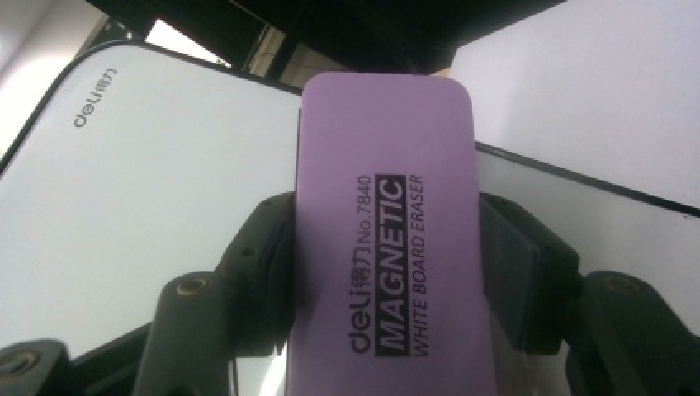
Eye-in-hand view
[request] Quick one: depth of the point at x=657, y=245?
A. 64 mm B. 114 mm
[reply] B
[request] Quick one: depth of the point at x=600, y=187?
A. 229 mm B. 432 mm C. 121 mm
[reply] C
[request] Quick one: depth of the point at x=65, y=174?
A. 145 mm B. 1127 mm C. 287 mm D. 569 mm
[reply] A
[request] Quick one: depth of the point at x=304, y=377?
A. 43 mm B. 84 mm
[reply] B
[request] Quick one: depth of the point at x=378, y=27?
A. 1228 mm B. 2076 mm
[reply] A
